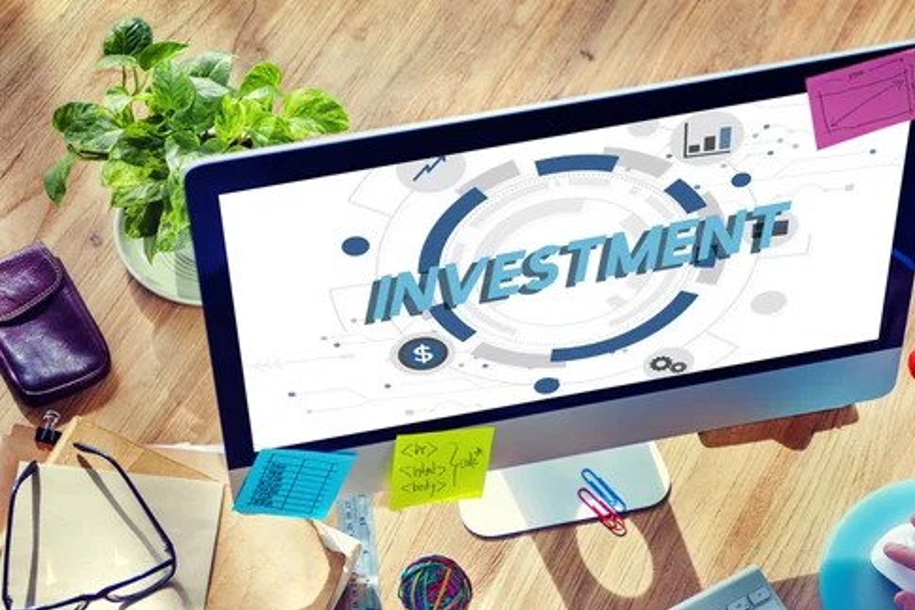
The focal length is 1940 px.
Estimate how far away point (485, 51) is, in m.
1.76
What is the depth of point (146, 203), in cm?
149.5
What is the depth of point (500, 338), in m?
1.42
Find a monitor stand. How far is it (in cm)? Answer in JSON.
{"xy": [561, 490], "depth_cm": 162.4}
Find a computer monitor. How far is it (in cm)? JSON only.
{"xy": [572, 271], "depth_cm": 139.5}
